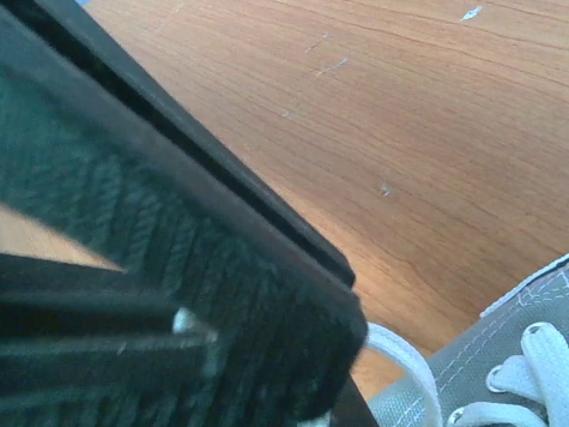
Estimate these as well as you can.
Give me the range from the camera to the sneaker. Report lengths in cm. 11.2 centimetres
What move in the plane perpendicular to the gripper's axis makes the tool tip face the sneaker head-on (cm)? 6.0 centimetres to the right, 1.6 centimetres down
